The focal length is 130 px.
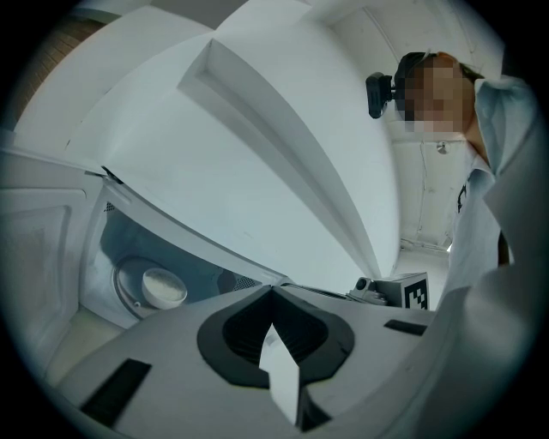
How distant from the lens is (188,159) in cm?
34.9

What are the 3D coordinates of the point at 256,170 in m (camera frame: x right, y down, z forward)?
(-0.067, -0.193, 0.486)

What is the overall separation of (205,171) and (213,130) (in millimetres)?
151

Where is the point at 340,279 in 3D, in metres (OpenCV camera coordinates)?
(0.604, 0.547, 1.050)

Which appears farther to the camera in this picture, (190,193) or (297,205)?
(297,205)

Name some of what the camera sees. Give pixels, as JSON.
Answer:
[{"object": "turntable", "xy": [123, 292]}]

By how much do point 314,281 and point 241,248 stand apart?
0.604 meters

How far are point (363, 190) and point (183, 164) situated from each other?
894mm

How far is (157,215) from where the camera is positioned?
0.126m

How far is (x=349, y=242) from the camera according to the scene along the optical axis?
101.0 centimetres

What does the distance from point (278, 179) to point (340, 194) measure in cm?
35.8

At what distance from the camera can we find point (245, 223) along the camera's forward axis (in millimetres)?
493

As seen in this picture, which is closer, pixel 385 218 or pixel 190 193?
pixel 190 193

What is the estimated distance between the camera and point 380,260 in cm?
122.1

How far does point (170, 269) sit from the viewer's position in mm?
312

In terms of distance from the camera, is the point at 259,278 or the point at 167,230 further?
the point at 259,278

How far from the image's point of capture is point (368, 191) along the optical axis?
725mm

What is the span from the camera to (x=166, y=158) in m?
0.311
